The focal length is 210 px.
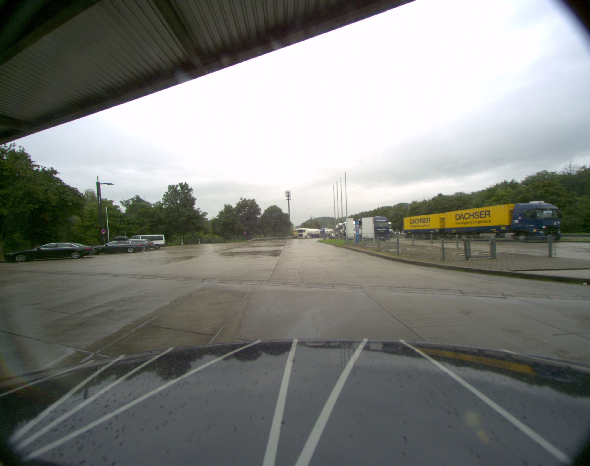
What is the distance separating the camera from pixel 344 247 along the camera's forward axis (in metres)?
20.3

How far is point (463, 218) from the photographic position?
1051 inches

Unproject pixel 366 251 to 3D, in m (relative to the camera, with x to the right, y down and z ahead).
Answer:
(5.17, 1.18, 15.25)

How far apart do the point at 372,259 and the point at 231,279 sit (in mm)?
8260

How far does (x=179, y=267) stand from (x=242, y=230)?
4438 centimetres

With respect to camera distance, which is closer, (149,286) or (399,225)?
(149,286)

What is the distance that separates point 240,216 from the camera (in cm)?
5787

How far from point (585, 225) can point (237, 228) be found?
208ft

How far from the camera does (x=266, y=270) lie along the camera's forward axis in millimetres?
9272

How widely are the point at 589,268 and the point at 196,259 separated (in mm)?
19027

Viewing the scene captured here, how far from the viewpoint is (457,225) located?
90.7ft

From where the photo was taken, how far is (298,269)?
31.3 feet

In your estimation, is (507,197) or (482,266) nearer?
(482,266)

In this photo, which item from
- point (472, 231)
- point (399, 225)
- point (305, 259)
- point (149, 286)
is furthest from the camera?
point (399, 225)

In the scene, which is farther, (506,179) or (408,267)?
(506,179)

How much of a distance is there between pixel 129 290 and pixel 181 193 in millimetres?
42756

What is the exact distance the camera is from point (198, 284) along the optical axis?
7.24 m

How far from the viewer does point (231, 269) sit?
992 cm

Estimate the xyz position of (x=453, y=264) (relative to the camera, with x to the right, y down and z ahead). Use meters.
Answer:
(6.60, 1.22, 8.71)

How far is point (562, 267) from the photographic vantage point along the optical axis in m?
7.26

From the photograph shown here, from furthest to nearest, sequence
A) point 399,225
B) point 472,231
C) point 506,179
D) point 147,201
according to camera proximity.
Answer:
1. point 147,201
2. point 399,225
3. point 506,179
4. point 472,231

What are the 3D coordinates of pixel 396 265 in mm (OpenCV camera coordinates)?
(4701, 1432, 9739)

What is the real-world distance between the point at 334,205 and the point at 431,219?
49.1 ft
